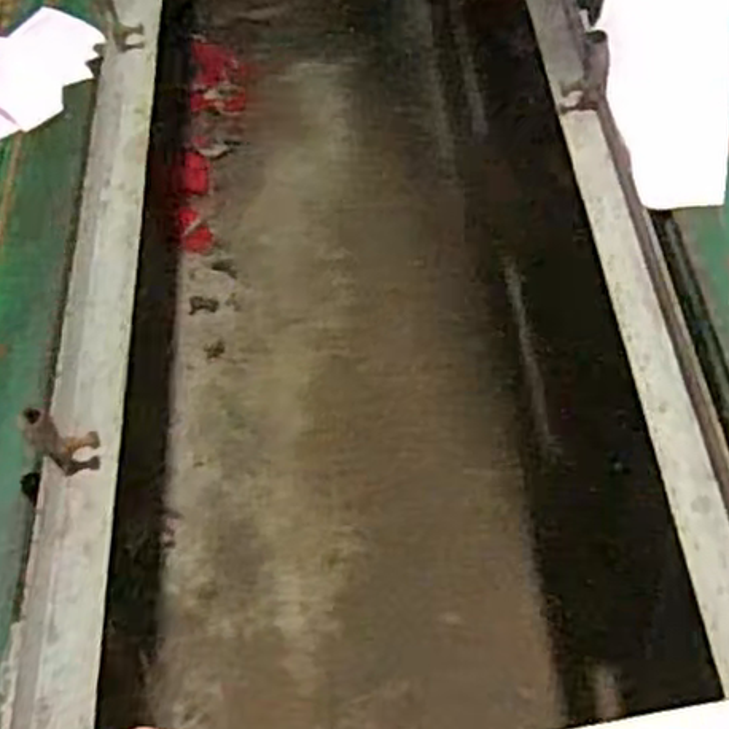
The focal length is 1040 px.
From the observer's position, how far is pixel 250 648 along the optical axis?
1.607 m

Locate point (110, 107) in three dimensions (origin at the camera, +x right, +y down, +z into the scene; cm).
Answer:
(-25.0, -25.3, 100.5)

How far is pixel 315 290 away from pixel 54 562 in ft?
4.576

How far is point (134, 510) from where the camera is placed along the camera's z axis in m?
1.774

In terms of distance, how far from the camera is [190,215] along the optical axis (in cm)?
218.7

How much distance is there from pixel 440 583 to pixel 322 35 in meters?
1.501

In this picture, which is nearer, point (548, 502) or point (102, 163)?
point (102, 163)

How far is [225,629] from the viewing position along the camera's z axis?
5.332 ft

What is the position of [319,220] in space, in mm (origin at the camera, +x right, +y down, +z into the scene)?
(-97, -311, 2204)

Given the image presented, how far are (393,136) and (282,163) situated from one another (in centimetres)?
25.8

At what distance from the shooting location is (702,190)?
77.3cm

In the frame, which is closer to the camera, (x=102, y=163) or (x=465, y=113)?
(x=102, y=163)

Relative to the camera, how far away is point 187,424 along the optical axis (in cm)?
183.8

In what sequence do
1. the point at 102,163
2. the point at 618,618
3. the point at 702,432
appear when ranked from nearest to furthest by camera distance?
the point at 702,432 < the point at 102,163 < the point at 618,618

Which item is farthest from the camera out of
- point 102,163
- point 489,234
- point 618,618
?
point 489,234

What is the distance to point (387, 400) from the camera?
1860 millimetres

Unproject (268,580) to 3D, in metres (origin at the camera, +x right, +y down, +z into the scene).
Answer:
(-0.152, 0.337, 1.677)

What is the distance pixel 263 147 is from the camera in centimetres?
233.0

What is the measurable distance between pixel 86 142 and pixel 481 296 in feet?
3.721

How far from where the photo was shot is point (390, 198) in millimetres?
2214

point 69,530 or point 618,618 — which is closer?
point 69,530

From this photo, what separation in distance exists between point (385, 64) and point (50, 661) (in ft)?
6.594

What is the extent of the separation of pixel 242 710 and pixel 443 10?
1.714m
